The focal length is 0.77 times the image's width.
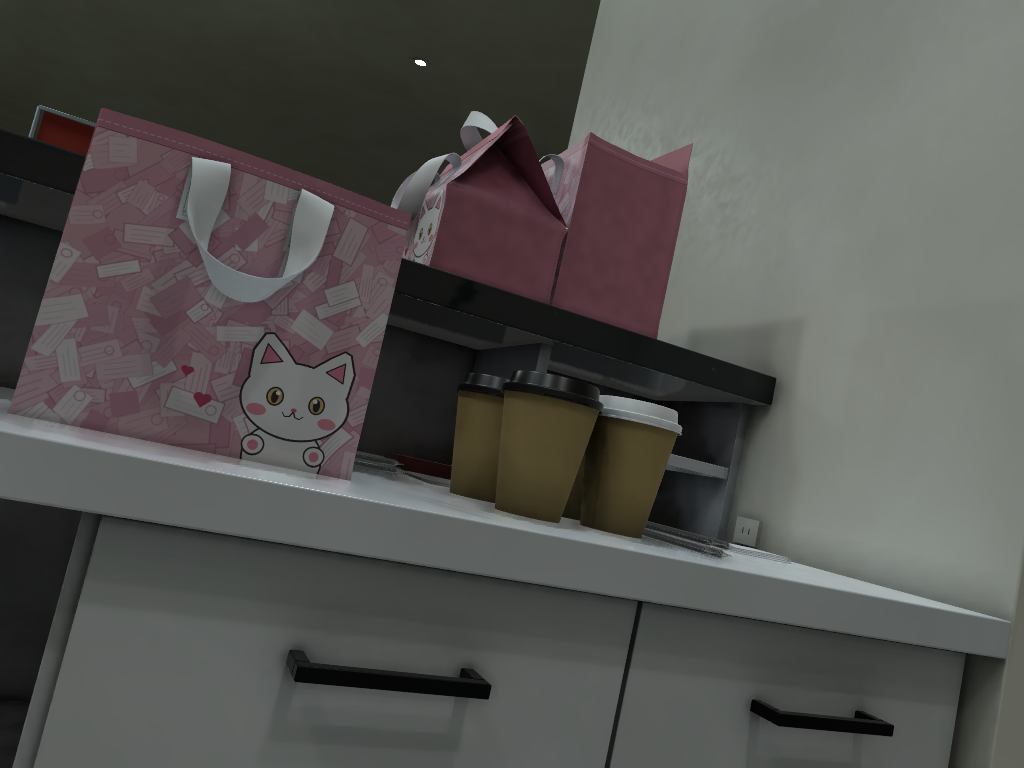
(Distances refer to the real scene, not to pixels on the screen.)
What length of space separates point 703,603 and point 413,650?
0.220m

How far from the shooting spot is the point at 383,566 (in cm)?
53.5

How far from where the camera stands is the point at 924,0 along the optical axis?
1037 mm

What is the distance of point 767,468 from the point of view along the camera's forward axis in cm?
108.6

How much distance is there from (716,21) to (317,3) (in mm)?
3368

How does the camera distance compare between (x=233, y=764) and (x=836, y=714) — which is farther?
(x=836, y=714)

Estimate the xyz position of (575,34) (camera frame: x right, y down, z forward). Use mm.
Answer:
(316, -1740, 3983)

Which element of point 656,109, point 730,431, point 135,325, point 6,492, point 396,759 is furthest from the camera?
point 656,109

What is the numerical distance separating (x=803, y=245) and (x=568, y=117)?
404.9cm

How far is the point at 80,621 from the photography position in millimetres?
461

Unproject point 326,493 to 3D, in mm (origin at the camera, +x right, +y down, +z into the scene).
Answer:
(-113, 67, 488)

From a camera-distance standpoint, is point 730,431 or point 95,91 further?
point 95,91

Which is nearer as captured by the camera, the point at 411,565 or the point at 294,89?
the point at 411,565

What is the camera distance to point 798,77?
123.1 cm

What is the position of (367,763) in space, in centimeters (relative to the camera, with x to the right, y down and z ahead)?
(-9.6, 25.1, 53.0)

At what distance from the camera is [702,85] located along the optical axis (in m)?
1.476

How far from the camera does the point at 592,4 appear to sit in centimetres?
370.3

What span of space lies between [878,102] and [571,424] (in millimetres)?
710

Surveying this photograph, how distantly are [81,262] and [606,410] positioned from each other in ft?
1.452

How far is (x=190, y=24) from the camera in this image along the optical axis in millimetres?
4801

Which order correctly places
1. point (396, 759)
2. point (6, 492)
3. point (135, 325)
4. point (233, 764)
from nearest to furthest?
point (6, 492) → point (233, 764) → point (396, 759) → point (135, 325)

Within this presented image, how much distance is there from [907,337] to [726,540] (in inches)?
14.59

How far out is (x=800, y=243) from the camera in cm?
113.6
